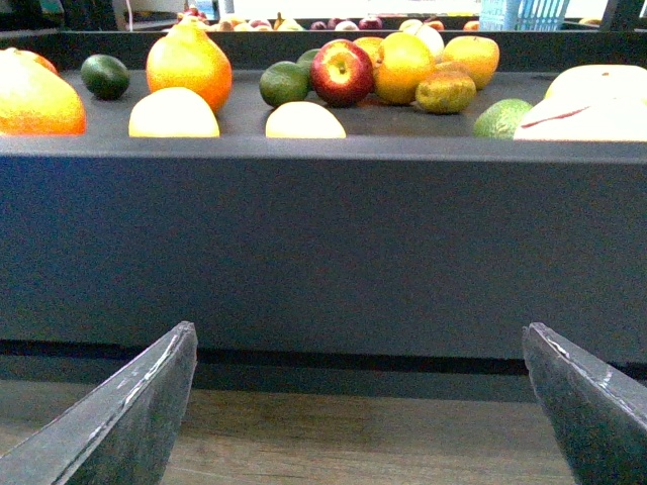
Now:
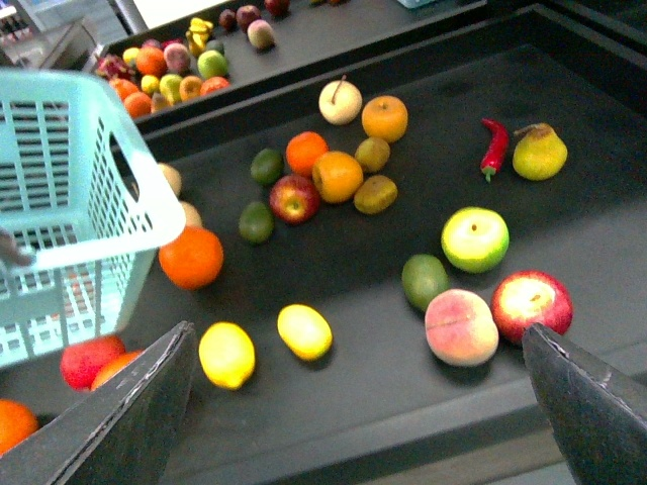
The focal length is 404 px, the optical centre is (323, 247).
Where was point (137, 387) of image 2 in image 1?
on the gripper
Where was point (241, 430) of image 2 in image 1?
out of view
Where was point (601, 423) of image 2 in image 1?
on the gripper
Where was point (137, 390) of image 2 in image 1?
on the gripper
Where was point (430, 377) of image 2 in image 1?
out of view
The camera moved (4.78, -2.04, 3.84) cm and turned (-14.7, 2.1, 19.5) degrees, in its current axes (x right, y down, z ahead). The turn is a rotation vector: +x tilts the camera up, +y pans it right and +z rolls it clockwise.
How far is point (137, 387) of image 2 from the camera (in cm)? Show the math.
Match in image 1: it moves with the camera, so can't triangulate
Depth ≈ 7.4 cm
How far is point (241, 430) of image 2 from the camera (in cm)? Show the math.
Match in image 1: out of view, so can't triangulate
Depth ≈ 47.4 cm
